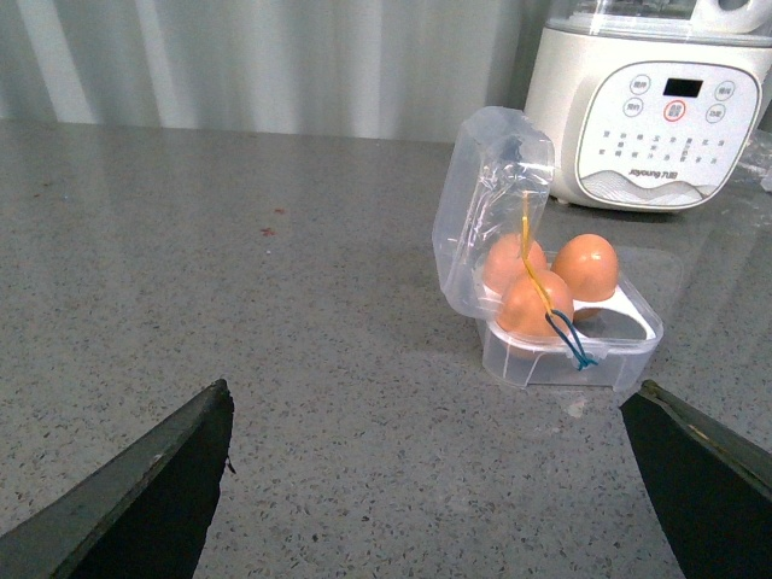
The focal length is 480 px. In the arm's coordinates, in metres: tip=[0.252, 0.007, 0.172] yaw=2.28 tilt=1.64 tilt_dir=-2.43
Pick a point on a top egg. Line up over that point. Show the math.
Top egg: at (585, 262)
Where the gripper would land: below the picture
Offset right in the picture: about 0.116 m
Offset up in the picture: about 0.193 m
Picture right, in the arm's axes = (cos(yaw), sin(yaw)) = (cos(2.28), sin(2.28)) = (-0.651, 0.759)
Picture up, in the arm's axes = (-sin(yaw), cos(yaw)) = (-0.759, -0.651)
Move = offset right * picture right + offset up * picture up = 0.116 * (-0.651, 0.759) + 0.193 * (-0.759, -0.651) = (-0.222, -0.038) m
Target = tip + move = (0.252, 0.007) + (-0.222, -0.038) = (0.030, -0.031) m
Length of the move = sqrt((-0.222)^2 + (-0.038)^2) = 0.225 m
Lined up before moving (within 0.02 m)? 0.225 >= 0.02, so no
